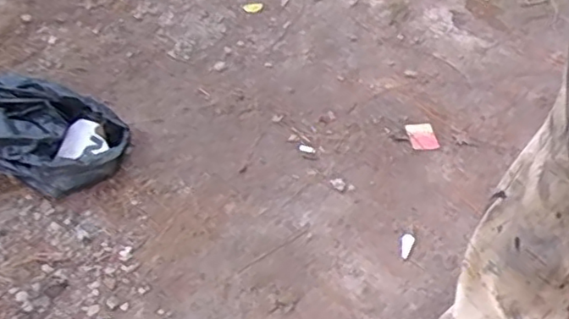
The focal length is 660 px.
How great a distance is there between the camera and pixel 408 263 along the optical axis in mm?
890

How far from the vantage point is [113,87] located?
1.135 m

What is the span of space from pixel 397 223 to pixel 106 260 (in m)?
0.408

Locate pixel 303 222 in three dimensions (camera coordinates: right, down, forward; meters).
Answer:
(0.027, 0.090, 0.938)

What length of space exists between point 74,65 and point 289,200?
489 millimetres

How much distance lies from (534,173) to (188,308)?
0.464m

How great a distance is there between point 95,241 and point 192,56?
0.444 m

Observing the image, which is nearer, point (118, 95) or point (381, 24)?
point (118, 95)

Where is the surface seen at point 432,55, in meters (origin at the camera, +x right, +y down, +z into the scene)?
(0.282, -0.198, 1.262)

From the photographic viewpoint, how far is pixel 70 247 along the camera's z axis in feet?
2.970

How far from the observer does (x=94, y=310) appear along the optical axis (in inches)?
33.04

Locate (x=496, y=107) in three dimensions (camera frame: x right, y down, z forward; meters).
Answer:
(0.376, -0.093, 1.164)

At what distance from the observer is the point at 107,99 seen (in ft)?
3.632

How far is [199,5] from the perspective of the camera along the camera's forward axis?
1.339 meters

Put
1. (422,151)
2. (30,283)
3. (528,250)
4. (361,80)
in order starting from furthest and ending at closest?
1. (361,80)
2. (422,151)
3. (30,283)
4. (528,250)

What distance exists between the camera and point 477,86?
3.938ft

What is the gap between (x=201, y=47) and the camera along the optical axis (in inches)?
48.80

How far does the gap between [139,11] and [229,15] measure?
17.5cm

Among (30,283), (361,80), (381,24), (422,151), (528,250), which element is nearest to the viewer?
(528,250)

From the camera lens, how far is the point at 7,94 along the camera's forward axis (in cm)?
103.5

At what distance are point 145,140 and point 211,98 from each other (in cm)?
14.3

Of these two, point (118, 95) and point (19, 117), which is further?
point (118, 95)

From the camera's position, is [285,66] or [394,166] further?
[285,66]
